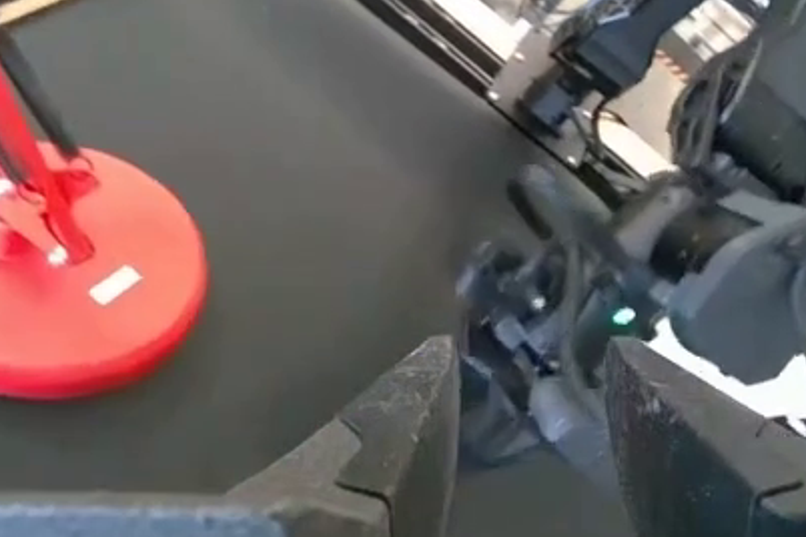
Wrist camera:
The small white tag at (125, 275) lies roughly 31.7 centimeters from the fingertips.
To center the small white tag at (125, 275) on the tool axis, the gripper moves 20.4 centimeters left and 7.4 centimeters down.
